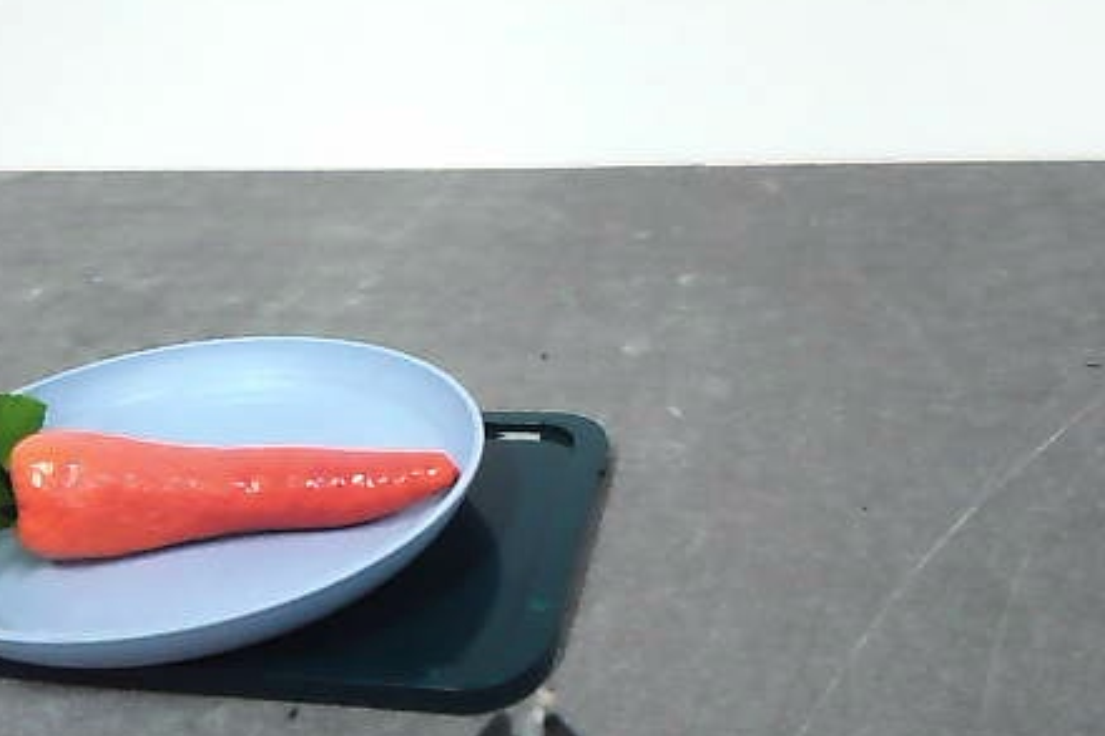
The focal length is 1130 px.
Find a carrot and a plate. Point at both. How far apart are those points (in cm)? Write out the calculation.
Carrot: at (99, 496), depth ≈ 35.1 cm
Plate: at (6, 609), depth ≈ 35.4 cm
Offset across the image ≈ 4.6 cm
Depth offset = 35.4 - 35.1 = 0.3 cm
Straight-line distance = sqrt(offset across the image^2 + depth offset^2) = sqrt(4.6^2 + 0.3^2) = 4.6 cm
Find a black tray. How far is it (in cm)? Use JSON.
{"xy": [458, 634], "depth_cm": 33.3}
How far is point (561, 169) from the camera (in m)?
0.753
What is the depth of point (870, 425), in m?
0.434
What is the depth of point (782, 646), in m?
0.330
